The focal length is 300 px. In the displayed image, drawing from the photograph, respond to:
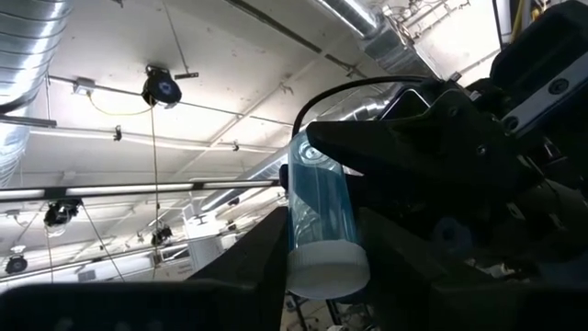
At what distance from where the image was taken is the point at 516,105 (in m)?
0.132

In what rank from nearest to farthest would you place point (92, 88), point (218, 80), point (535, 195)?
point (535, 195)
point (92, 88)
point (218, 80)

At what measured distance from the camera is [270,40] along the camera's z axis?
247.0 centimetres

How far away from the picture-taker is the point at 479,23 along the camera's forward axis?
2973mm

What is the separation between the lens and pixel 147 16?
189.6cm

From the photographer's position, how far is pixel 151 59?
2.174 m

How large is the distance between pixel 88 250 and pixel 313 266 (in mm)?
5000

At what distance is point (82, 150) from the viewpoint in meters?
2.696

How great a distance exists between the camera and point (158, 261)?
435.5 cm

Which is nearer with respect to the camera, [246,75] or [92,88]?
[92,88]

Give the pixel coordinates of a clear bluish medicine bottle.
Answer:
(319, 207)

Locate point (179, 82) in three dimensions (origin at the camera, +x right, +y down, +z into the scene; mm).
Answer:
(-979, -718, 2478)

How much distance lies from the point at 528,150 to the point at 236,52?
257.0cm

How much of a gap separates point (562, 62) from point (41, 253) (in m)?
4.877

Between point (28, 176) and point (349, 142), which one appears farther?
point (28, 176)

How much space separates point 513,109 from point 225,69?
104.47 inches

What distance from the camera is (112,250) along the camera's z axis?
4165 mm

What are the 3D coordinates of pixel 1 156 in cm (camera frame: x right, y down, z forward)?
(-186.5, -7.2, 186.1)
